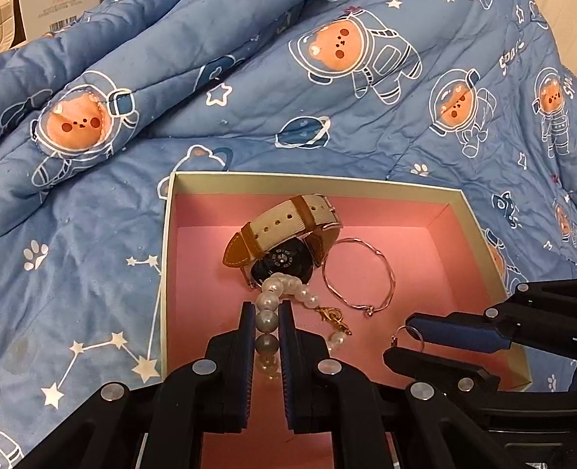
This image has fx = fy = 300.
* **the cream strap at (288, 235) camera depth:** 12.9 cm
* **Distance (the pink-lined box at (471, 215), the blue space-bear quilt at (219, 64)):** 20.9 cm
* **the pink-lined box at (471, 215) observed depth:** 18.3 cm
